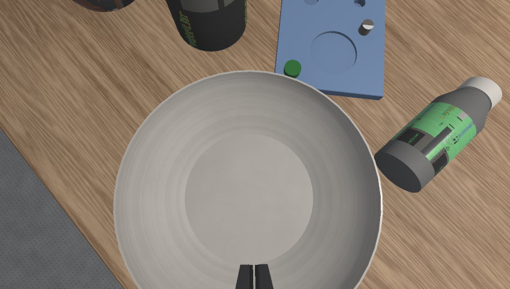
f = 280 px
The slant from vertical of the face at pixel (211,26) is 0 deg.
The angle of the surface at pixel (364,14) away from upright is 90 deg.
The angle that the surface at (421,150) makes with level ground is 12 deg.
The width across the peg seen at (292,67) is 1.5 centimetres.
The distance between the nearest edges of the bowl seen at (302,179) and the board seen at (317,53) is 2.4 centimetres.
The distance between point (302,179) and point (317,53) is 11.5 centimetres.
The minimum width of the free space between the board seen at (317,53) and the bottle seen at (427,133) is 3.0 centimetres.
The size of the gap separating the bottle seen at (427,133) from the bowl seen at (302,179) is 2.1 centimetres.
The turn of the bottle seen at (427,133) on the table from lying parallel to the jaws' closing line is 40 deg.
